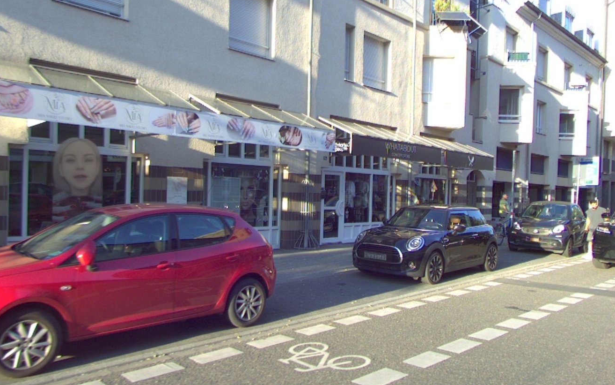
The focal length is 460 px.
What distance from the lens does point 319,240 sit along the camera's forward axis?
13.1 meters

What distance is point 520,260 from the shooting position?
12100 millimetres

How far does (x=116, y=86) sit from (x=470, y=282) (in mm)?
7884

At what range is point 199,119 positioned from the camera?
29.6 feet

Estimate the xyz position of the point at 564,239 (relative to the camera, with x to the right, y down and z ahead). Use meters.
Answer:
(7.27, 1.29, 13.78)

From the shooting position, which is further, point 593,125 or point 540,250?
point 593,125

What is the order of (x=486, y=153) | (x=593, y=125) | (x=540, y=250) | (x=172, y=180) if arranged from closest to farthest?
1. (x=172, y=180)
2. (x=540, y=250)
3. (x=486, y=153)
4. (x=593, y=125)

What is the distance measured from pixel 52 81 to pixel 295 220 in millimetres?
6768

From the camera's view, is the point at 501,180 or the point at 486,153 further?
the point at 501,180

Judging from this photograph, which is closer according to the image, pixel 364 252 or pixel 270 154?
pixel 364 252

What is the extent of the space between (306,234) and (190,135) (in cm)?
505

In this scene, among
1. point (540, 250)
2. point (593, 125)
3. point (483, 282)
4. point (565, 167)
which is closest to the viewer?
point (483, 282)

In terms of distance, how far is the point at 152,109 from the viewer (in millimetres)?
8335

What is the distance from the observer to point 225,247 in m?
5.41

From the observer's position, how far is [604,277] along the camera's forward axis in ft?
32.0

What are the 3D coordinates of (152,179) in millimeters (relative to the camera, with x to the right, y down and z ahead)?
(-3301, -264, 9685)

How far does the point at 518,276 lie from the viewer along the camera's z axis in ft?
31.8

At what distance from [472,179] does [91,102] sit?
19292 millimetres

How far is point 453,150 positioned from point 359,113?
12.3ft

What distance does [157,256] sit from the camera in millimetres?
4784

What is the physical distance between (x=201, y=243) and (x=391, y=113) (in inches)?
463

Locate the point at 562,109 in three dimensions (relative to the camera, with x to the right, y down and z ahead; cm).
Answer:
(1419, -443, 2722)

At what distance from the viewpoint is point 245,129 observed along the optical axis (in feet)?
32.3
